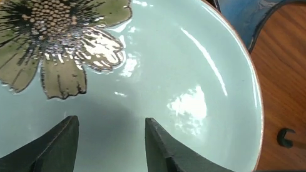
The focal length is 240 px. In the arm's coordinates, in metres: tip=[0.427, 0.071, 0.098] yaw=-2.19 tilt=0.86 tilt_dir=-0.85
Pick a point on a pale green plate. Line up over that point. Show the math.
Pale green plate: at (190, 92)
Where the gripper would land: (106, 118)
Gap right in the image ≈ 0.056 m
Gap up in the image ≈ 0.018 m
Image right, in the arm's axes = (cos(yaw), sin(yaw)) = (cos(-2.19), sin(-2.19)) = (-0.580, -0.814)
Image up, in the arm's axes = (-sin(yaw), cos(yaw)) = (0.814, -0.580)
Move = gap right × image right + gap up × image up = 0.056 × (-0.580, -0.814) + 0.018 × (0.814, -0.580) = (-0.018, -0.056) m
New position = tip + move = (0.427, 0.071) + (-0.018, -0.056) = (0.409, 0.015) m
Length of the move = √((-0.018)² + (-0.056)²) = 0.059 m
Lined up before moving (within 0.02 m)? 0.059 ≥ 0.02, so no
